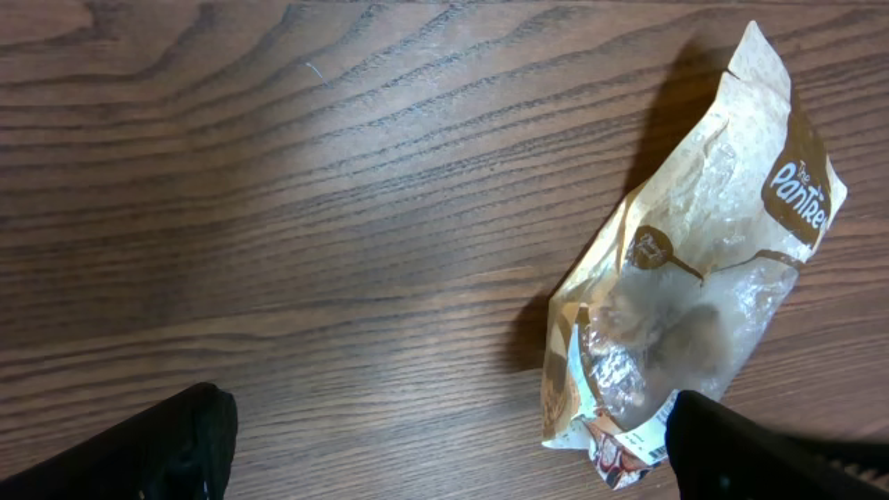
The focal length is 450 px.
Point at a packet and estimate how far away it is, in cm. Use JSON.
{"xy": [671, 293], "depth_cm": 22.8}
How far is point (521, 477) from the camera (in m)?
0.257
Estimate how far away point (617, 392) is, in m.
0.216
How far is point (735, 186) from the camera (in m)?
0.207
